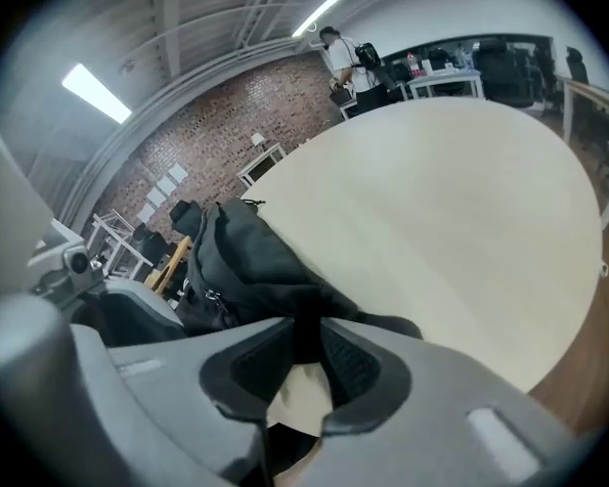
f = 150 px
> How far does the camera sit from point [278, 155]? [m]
2.824 m.
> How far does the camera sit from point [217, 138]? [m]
2.186 m.
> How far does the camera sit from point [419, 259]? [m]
0.120 m.
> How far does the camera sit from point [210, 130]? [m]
2.069 m.
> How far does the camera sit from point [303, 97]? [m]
2.656 m.
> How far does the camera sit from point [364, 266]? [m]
0.150 m.
